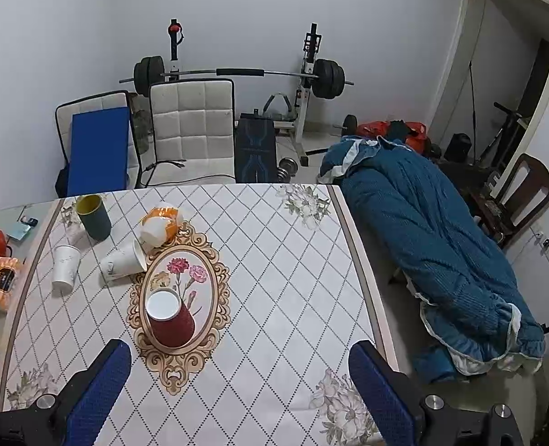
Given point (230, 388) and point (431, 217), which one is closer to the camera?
point (230, 388)

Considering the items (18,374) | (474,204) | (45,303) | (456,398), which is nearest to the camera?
(18,374)

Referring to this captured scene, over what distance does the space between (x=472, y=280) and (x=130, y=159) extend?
1677mm

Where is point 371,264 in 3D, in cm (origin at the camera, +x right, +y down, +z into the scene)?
(57.9, 22.9, 156.8)

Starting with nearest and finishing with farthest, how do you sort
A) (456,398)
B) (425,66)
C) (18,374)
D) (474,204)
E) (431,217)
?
(18,374) → (456,398) → (431,217) → (474,204) → (425,66)

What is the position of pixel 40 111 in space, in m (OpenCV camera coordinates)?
(-0.996, -0.556, 0.837)

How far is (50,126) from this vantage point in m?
0.95

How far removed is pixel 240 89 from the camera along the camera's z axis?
214.9 cm

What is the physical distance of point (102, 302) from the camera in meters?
0.48

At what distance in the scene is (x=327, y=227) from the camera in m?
0.71

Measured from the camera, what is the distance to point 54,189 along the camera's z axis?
3.381 feet

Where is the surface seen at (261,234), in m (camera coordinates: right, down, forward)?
(-0.031, 0.028, 0.662)

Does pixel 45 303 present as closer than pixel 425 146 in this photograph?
Yes

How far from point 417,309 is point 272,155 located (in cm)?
133.6

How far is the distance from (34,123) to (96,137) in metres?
0.32

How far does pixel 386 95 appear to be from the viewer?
234.4 cm

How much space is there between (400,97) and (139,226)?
2669 millimetres

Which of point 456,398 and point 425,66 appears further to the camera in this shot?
point 425,66

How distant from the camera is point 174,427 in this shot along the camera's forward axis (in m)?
0.35

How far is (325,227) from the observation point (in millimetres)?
706

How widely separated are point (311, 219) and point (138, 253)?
1.410ft

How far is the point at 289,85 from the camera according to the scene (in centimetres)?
218.0

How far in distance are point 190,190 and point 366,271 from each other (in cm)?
50.2
